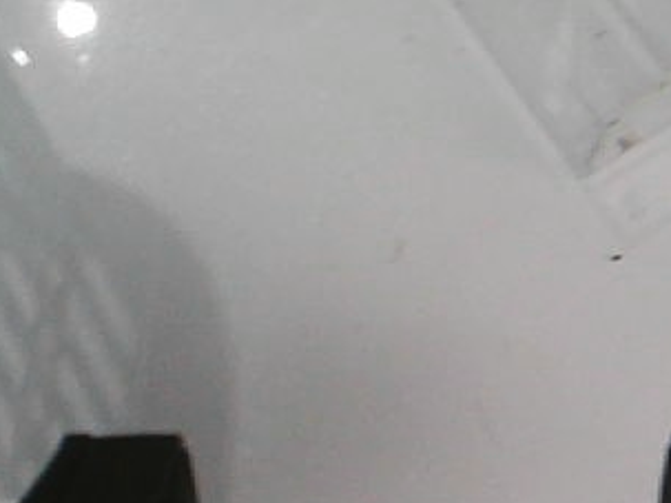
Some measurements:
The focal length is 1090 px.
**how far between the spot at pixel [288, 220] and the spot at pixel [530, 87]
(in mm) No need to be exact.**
96 mm

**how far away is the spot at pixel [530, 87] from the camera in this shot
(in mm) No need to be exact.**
371 mm

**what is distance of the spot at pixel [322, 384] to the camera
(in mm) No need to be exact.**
339 mm

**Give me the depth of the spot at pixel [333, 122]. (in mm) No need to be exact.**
366 mm

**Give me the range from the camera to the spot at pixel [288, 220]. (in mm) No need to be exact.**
355 mm

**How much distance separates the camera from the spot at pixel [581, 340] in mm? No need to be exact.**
343 mm

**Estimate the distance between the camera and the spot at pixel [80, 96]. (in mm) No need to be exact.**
368 mm

